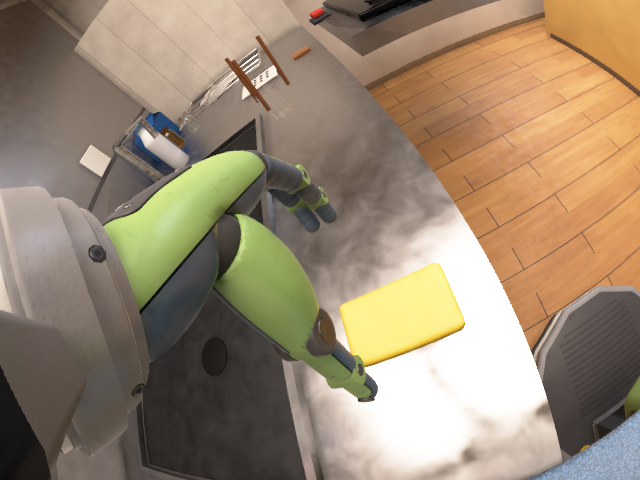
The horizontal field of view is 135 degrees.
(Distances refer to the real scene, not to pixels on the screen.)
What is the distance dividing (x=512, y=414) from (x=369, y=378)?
19.8 cm

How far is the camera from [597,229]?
0.786m

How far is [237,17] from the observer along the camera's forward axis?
0.953 meters

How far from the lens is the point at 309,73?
0.702m

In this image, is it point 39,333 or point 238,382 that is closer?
point 39,333

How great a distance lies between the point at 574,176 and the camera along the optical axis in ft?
3.044

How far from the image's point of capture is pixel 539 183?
1035 millimetres

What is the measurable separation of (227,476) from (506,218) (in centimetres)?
138.3

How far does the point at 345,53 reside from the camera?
5.664 ft

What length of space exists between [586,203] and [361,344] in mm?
1404

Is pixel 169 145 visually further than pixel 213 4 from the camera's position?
No

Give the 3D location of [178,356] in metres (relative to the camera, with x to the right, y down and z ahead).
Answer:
(-0.289, 0.238, 0.468)

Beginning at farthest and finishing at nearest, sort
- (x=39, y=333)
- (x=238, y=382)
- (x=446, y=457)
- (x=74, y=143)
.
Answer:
(x=74, y=143) → (x=238, y=382) → (x=446, y=457) → (x=39, y=333)

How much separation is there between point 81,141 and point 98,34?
0.646 meters

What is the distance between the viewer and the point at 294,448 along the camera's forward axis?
0.280m

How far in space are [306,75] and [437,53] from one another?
1.855 metres

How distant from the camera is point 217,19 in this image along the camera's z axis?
3.064ft

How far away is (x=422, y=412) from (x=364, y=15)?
997 mm

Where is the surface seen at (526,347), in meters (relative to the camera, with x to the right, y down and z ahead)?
(0.214, 0.111, 0.208)

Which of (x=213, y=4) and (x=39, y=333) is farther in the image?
(x=213, y=4)

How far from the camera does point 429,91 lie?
1.678 metres

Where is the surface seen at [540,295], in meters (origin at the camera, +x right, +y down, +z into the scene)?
(0.932, 0.235, 0.866)

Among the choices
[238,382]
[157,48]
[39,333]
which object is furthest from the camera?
[157,48]
